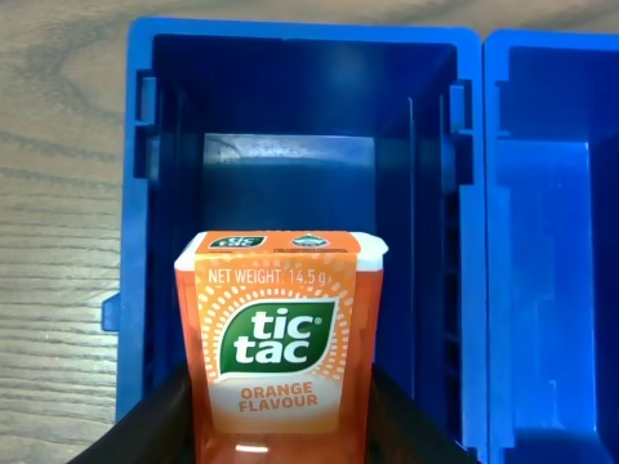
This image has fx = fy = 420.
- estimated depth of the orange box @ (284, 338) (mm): 76
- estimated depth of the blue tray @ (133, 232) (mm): 106
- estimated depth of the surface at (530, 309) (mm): 202
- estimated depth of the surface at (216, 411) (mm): 79
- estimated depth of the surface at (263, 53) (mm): 125
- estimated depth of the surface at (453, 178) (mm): 124
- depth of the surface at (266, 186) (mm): 194
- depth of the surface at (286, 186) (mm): 196
